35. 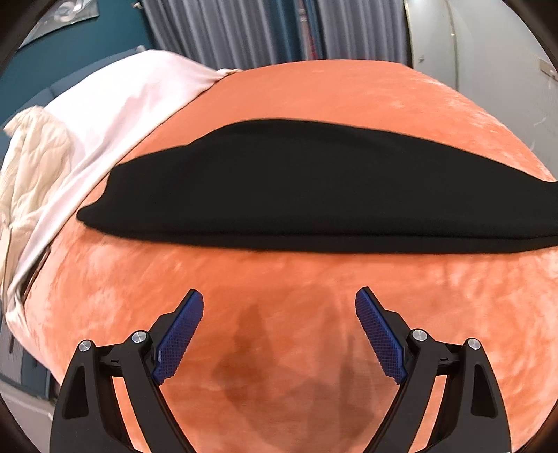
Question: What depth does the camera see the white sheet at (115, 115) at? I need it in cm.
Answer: Roughly 46.7cm from the viewpoint.

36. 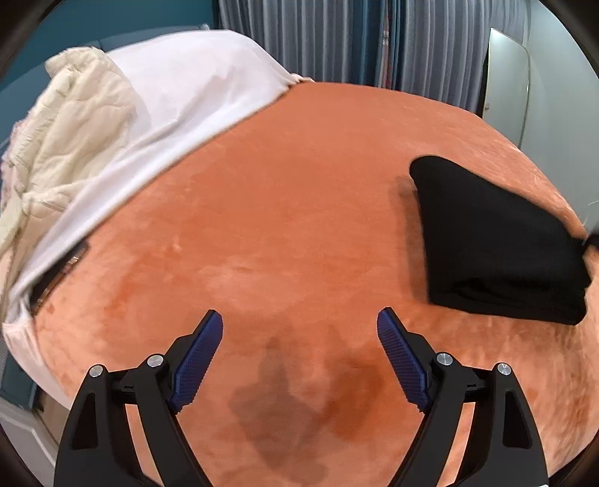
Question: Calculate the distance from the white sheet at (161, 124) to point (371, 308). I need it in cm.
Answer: About 55.4cm apart.

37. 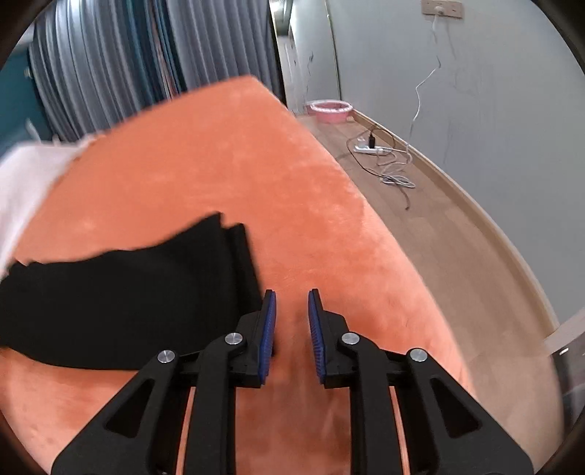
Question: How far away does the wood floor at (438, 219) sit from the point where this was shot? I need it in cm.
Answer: Depth: 83.0cm.

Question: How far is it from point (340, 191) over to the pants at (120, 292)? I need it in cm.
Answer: About 23.9cm apart.

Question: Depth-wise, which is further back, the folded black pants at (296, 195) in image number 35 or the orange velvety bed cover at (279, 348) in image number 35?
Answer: The folded black pants sit farther back.

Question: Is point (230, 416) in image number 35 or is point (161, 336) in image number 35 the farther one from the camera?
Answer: Point (230, 416) in image number 35 is further away.

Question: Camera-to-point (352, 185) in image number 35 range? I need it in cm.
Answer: 19.6cm or so.

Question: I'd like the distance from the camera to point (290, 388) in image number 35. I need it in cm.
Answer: Point (290, 388) in image number 35 sits about 10.5cm away.

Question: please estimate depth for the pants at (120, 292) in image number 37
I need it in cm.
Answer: 16.1cm.

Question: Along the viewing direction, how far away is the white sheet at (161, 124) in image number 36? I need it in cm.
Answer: Approximately 40.2cm.

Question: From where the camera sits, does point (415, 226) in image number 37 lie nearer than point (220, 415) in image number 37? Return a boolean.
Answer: False

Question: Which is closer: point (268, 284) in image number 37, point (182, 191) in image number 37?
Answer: Point (268, 284) in image number 37 is nearer.

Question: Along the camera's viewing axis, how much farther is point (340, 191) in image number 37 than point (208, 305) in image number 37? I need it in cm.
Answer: Point (340, 191) in image number 37 is farther by 7.5cm.

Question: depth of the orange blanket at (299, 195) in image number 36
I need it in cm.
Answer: Maybe 30.9cm.

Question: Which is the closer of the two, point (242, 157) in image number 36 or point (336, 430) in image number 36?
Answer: Point (336, 430) in image number 36 is the nearer one.

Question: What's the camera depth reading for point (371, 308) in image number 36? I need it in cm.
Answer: Close to 19.0cm.

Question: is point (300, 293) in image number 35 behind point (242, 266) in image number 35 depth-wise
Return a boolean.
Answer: False

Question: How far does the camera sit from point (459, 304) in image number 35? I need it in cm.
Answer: The depth is 10.9cm.

